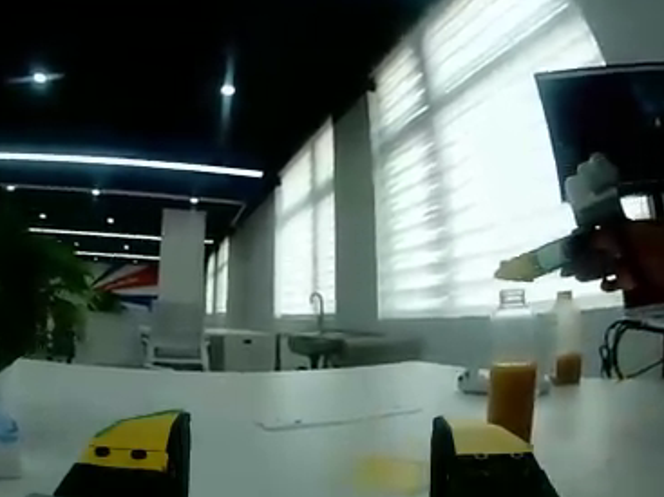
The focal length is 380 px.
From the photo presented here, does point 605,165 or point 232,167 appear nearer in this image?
point 605,165

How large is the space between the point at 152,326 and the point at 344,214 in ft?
5.894

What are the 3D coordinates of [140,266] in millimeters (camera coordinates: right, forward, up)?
(-2778, 5085, -255)

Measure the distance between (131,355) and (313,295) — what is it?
1669mm

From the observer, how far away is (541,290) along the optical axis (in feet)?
4.582

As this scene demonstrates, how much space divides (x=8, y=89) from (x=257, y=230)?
3.734 meters

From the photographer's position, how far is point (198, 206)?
16.762 ft

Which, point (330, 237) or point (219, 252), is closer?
point (330, 237)

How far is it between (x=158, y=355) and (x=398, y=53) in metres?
2.934

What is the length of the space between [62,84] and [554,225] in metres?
3.654

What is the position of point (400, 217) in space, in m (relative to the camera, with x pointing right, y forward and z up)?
(0.432, 2.381, 0.193)

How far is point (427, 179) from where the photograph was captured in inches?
84.48

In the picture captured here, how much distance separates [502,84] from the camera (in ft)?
5.346

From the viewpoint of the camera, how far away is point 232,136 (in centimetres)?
371.0

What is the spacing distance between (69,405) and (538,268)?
86.4 centimetres

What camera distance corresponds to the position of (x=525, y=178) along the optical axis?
151.4cm

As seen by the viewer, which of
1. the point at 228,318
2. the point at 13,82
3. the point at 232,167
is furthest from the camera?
the point at 228,318

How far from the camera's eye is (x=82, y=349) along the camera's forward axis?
86.38 inches

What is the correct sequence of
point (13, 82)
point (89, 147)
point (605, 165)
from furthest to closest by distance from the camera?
1. point (89, 147)
2. point (13, 82)
3. point (605, 165)

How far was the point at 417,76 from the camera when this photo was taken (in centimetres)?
227.6

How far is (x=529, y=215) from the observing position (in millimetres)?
1491

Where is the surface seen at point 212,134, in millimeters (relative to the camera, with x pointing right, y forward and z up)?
(-1198, 3652, 1168)

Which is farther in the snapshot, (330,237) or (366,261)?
(330,237)
